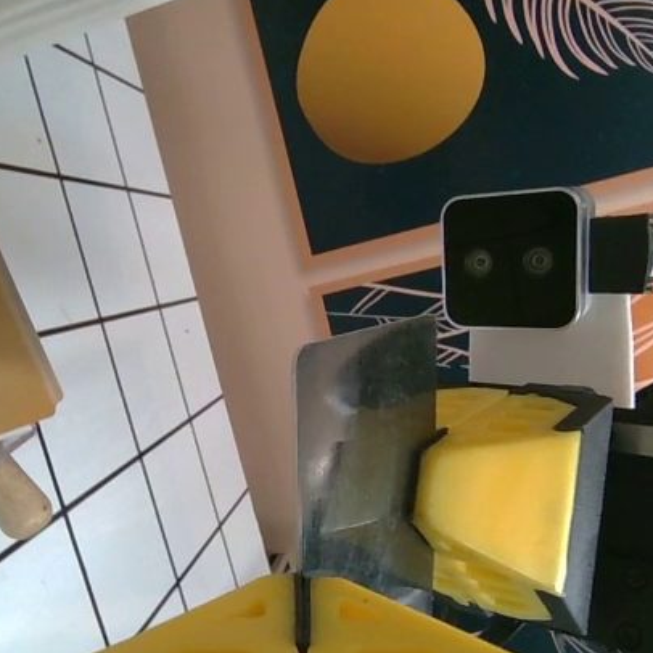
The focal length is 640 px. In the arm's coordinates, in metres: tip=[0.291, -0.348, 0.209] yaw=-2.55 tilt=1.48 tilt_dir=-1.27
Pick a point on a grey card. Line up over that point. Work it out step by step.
Grey card: at (362, 430)
Spot straight below the gripper: left of the image
Gap right in the image ≈ -0.003 m
Gap up in the image ≈ 0.030 m
Image right, in the arm's axes = (cos(yaw), sin(yaw)) = (cos(-2.55), sin(-2.55)) = (-0.830, -0.558)
Image up, in the arm's axes = (-sin(yaw), cos(yaw)) = (0.558, -0.830)
Move = gap right × image right + gap up × image up = -0.003 × (-0.830, -0.558) + 0.030 × (0.558, -0.830) = (0.019, -0.023) m
New position = tip + move = (0.291, -0.348) + (0.019, -0.023) = (0.310, -0.371) m
Distance to move = √(0.019² + (-0.023)²) = 0.030 m
Already lined up (within 0.02 m)? 0.030 ≥ 0.02, so no
